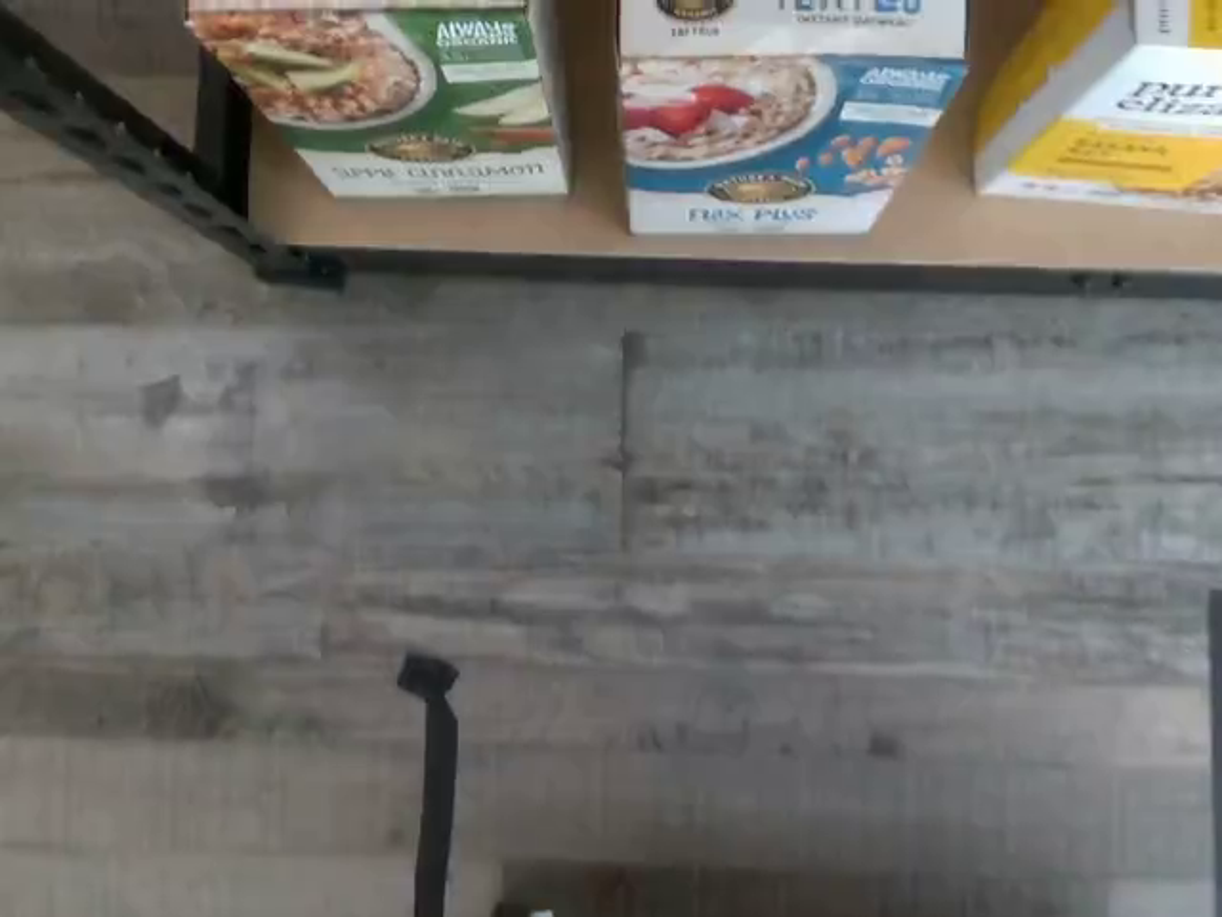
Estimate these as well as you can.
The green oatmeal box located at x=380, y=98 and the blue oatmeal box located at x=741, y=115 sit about 149mm from each other.
